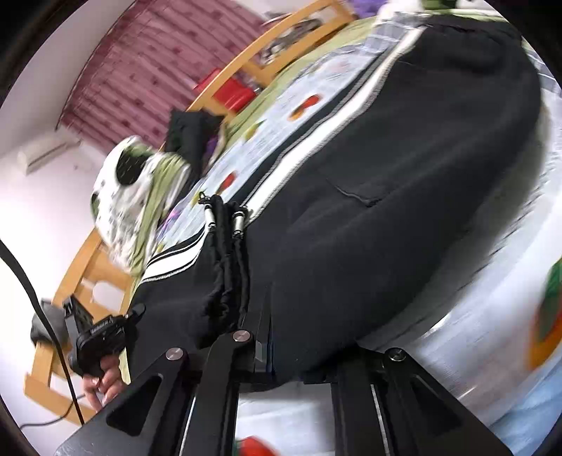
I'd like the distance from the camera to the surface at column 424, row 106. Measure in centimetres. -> about 13.7 cm
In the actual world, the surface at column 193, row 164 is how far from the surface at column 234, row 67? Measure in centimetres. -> about 57.7 cm
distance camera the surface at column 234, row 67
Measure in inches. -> about 31.2 in
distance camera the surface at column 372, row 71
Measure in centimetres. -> about 20.1 cm
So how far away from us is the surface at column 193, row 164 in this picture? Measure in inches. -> about 28.5 in
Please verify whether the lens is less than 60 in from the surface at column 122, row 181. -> yes
